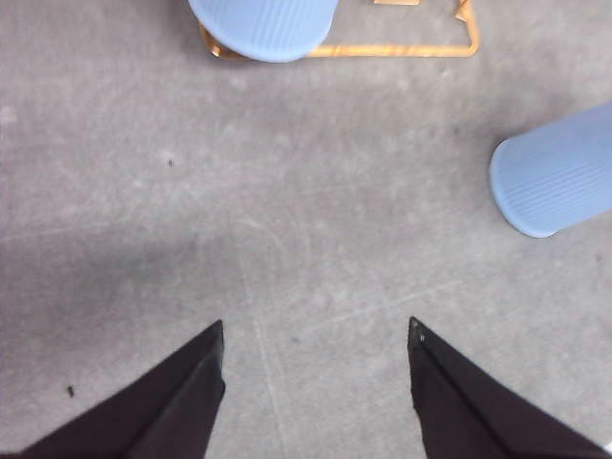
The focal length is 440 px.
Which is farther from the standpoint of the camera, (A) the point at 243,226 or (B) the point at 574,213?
(B) the point at 574,213

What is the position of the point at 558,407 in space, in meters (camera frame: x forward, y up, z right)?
(0.316, -0.129, 0.184)

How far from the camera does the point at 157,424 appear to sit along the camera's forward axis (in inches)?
3.21

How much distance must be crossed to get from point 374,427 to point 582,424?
17.8 centimetres

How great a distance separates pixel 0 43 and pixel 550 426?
0.943 feet

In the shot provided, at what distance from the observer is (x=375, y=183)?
0.991 feet

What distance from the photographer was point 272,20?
222 mm

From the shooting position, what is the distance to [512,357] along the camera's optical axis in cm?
31.1

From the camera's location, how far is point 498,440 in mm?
74

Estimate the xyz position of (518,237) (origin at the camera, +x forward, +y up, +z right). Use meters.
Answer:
(0.342, -0.006, 0.167)

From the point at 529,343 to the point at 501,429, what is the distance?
0.282 metres

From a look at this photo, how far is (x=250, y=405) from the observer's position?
23.7cm

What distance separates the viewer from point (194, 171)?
25.6 centimetres

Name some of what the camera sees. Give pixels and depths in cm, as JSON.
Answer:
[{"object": "racked cup", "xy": [264, 26], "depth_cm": 22.5}]

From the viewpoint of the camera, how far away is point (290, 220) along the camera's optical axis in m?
0.271

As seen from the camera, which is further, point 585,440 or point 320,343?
point 320,343

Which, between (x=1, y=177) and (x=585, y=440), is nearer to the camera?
(x=585, y=440)
